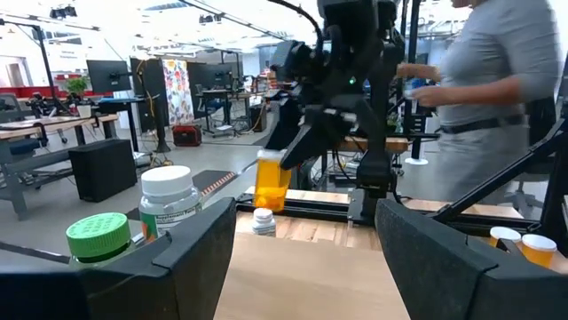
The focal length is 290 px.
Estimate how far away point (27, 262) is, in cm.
186.9
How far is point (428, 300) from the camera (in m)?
0.076
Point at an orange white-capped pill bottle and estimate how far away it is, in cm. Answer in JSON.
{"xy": [272, 181], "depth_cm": 32.2}
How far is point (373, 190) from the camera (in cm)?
68.9
